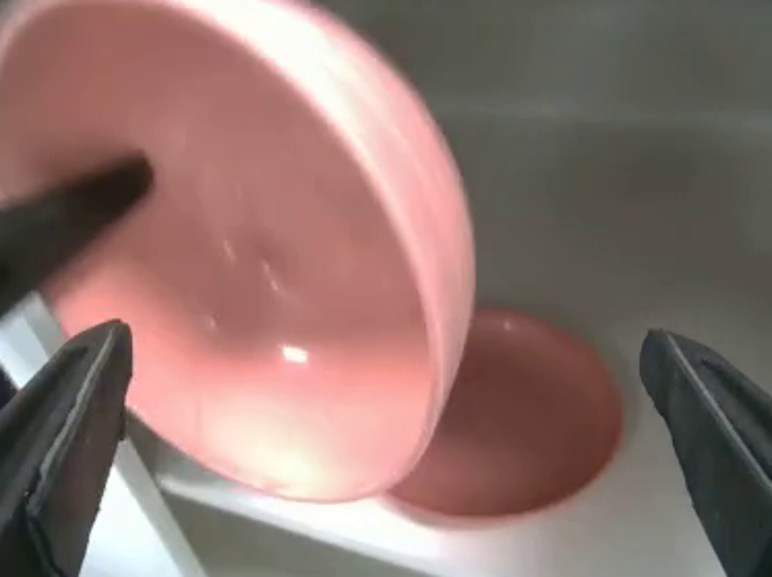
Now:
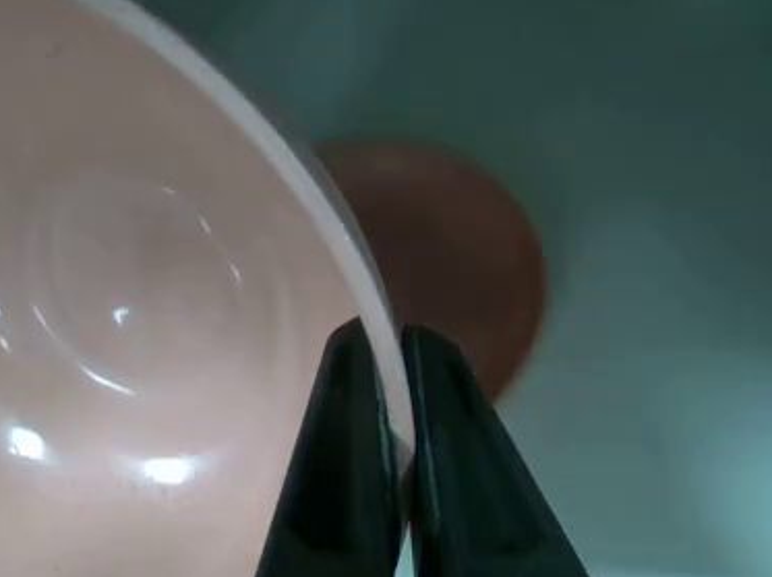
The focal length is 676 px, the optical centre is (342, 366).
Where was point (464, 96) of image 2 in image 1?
[578, 288]
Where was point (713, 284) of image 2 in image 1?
hidden
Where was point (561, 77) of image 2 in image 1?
[650, 291]
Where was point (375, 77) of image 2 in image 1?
[515, 260]
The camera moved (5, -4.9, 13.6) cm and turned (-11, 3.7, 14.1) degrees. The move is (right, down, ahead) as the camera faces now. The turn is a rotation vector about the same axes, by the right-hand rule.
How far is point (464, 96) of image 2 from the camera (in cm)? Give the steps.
In image 1: (578, 288)
Lens distortion: small
Without the rotation = (578, 288) rotated by (11, -3.7, -14.1) degrees = (498, 103)
Shift in x = 498 - 464 = 34 px
Pixels from centre = 498 - 342 = 156 px
Depth = (focal length * move right - pixels from centre * move ahead) / shift = (676 * 5 - 156 * 13.6) / 34 = (3380 - 2121.6) / 34 = 1258.4 / 34 = 37.0 cm
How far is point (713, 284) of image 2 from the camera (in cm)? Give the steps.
In image 1: hidden, so can't triangulate
Estimated depth ≈ 28.2 cm
